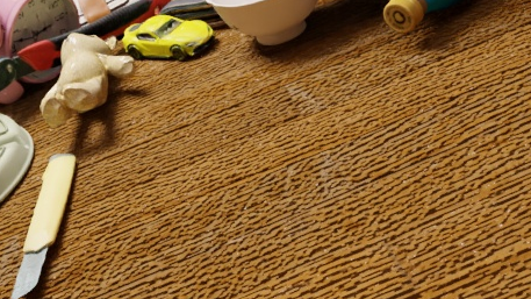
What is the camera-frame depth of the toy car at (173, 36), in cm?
107.5
